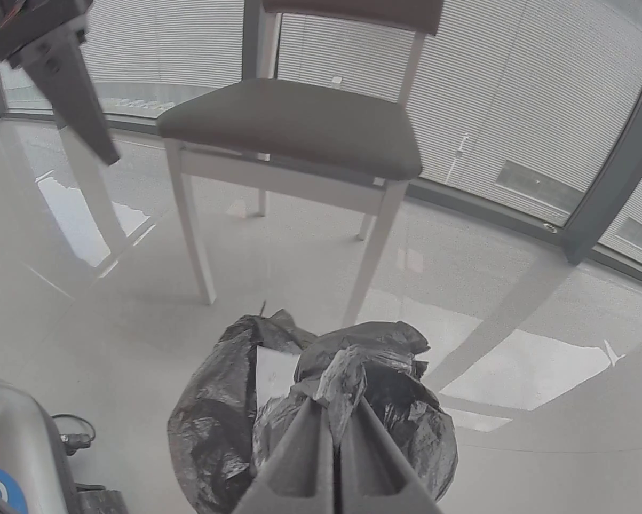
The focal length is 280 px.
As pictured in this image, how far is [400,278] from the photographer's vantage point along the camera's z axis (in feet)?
2.56

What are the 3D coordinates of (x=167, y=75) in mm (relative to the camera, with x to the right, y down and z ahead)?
(-735, -847, 1056)

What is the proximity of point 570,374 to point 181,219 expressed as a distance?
41.58 inches

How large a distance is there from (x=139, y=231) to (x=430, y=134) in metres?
1.10

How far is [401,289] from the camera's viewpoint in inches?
29.58

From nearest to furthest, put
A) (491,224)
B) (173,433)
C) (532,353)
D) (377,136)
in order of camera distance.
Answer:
(173,433) < (377,136) < (532,353) < (491,224)

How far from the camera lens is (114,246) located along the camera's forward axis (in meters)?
0.72

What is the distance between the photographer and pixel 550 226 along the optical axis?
1.01 meters

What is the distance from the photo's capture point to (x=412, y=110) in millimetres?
946

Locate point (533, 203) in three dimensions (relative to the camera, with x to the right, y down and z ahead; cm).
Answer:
(94.3, -23.1, 101.5)

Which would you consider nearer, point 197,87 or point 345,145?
point 345,145

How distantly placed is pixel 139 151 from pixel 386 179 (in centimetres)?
131.0

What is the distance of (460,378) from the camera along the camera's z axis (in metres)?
0.58

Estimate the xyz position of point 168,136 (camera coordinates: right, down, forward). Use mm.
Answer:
(-210, -162, 331)

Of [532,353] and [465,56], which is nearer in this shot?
[532,353]

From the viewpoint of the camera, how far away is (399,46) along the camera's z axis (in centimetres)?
79.7

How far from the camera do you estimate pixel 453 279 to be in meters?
0.80

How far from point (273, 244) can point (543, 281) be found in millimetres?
979

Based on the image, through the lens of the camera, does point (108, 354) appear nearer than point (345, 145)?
No

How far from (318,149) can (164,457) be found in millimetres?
569

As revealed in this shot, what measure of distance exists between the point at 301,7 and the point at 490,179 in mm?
968

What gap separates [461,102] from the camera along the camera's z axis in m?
0.86

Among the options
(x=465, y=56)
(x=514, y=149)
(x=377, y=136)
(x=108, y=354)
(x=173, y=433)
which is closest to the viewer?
(x=173, y=433)
